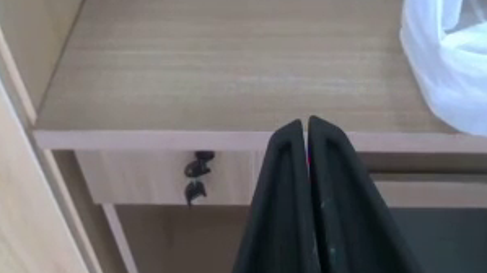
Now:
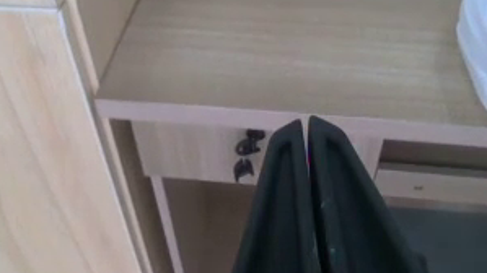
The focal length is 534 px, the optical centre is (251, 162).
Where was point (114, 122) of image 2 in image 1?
[57, 153]
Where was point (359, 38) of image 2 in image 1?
[304, 48]
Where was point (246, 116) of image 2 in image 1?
[194, 137]
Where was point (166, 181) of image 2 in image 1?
[119, 207]
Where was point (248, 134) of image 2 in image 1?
[197, 155]
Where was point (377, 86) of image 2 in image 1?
[324, 98]
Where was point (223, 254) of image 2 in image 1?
[188, 271]
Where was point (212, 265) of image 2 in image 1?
out of view
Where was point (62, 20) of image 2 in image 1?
out of view
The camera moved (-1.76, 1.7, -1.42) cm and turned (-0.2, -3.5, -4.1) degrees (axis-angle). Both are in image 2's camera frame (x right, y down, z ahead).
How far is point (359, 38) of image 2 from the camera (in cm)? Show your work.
Same point in image 1: (304, 48)
Lens distortion: small
Without the rotation = (304, 48) rotated by (0.2, 3.5, 4.1) degrees = (345, 50)
Parallax in x = 345 - 359 = -14 px
Pixels from centre = 345 - 251 = 94 px
Depth = (focal length * move right - pixels from centre * move ahead) / parallax = (534 * (-1.76) - 94 * (-1.42)) / (-14) = (-939.84 - (-133.48)) / (-14) = -806.36 / (-14) = 57.6 cm
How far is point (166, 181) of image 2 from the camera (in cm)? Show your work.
Same point in image 1: (119, 207)
Lens distortion: small
Without the rotation = (119, 207) rotated by (0.2, 3.5, 4.1) degrees = (150, 196)
Parallax in x = 150 - 166 = -16 px
Pixels from centre = 150 - 251 = -101 px
Depth = (focal length * move right - pixels from centre * move ahead) / parallax = (534 * (-1.76) - (-101) * (-1.42)) / (-16) = (-939.84 - 143.42) / (-16) = -1083.26 / (-16) = 67.7 cm
